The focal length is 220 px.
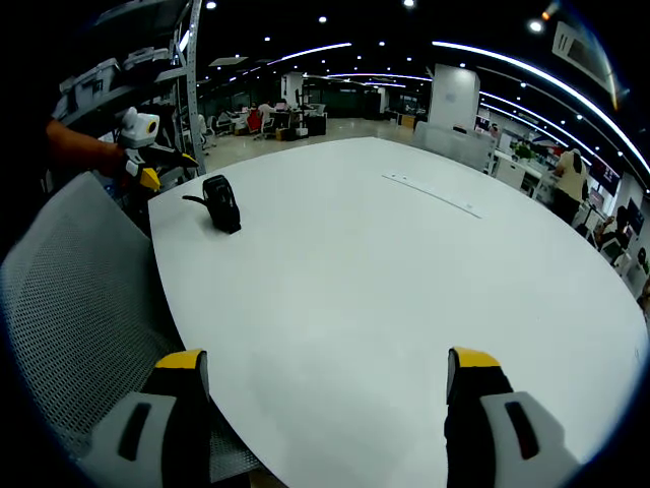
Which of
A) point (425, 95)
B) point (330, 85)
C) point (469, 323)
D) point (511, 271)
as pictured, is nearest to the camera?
point (469, 323)

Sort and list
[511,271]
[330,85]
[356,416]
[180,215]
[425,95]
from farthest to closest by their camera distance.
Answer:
[330,85] → [425,95] → [180,215] → [511,271] → [356,416]

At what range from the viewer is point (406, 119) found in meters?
5.103

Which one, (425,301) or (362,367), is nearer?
(362,367)

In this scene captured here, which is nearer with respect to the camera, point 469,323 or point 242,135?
point 469,323

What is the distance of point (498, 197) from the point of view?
0.556 metres

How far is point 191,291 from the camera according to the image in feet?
0.798

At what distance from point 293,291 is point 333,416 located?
15.1 cm

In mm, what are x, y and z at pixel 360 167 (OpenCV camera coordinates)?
(100, -266, 630)

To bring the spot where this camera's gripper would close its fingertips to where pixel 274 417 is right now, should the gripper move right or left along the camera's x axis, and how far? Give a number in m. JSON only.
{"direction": "left", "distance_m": 0.050}

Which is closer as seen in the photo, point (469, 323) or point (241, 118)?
point (469, 323)

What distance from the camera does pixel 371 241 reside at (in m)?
0.334

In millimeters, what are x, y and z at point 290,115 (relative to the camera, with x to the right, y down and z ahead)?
(-820, -3044, 4031)

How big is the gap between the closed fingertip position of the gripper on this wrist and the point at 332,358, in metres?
0.077

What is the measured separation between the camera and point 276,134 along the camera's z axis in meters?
4.055

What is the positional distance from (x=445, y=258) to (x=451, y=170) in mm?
624

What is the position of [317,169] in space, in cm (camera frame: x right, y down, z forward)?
(-3.1, -24.3, 59.7)

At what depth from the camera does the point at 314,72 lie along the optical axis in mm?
4802

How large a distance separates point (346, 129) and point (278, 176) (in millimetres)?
4994

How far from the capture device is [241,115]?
462.0cm

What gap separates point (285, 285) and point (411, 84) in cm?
716.7

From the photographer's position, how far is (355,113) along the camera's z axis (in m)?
5.534

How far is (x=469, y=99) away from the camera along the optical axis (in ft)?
12.027

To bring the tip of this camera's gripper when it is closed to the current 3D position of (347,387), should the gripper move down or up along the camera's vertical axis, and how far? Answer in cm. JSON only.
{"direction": "down", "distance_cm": 6.1}

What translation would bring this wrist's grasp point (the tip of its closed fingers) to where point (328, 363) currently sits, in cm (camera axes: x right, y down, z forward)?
(-0.3, 4.4, 6.1)

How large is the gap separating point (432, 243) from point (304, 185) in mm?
321

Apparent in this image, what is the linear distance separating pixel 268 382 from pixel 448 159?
114.1cm
